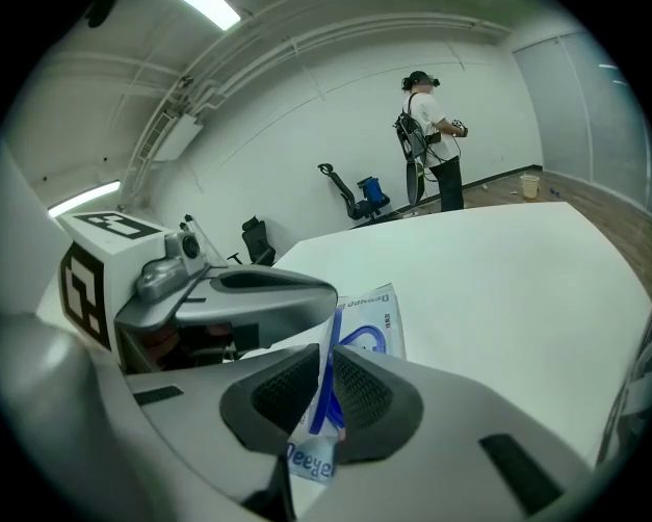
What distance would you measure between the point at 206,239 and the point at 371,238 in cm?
341.5

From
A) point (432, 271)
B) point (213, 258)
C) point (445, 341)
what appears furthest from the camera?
point (213, 258)

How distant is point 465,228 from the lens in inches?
10.06

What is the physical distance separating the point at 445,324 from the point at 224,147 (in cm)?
312.8

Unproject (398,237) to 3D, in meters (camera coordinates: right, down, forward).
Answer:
(0.171, -0.056, 0.346)

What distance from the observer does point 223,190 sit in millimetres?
2264

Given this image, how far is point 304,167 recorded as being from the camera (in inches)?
82.49

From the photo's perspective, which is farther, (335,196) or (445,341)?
(335,196)

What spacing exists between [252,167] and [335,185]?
1.319 metres

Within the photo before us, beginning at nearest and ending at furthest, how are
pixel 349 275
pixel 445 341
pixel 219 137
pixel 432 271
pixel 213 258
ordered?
pixel 445 341 → pixel 432 271 → pixel 349 275 → pixel 219 137 → pixel 213 258

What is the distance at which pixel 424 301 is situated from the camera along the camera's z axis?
7.44 inches

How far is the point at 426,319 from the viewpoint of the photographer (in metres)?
0.166

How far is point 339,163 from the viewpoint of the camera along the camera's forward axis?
2.046m

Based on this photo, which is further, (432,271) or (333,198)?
(333,198)

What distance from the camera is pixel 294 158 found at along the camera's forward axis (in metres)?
2.031

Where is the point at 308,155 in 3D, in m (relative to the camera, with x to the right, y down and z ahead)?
(-0.256, -1.517, 2.006)

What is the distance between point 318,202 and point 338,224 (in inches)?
18.45

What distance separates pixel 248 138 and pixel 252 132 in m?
0.112

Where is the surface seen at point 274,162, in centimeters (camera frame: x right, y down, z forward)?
(-77.4, -146.5, 206.1)

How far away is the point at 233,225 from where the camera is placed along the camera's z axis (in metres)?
2.557

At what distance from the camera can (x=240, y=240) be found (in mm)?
2704

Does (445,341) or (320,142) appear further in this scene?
(320,142)

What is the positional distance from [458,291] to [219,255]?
3596 millimetres
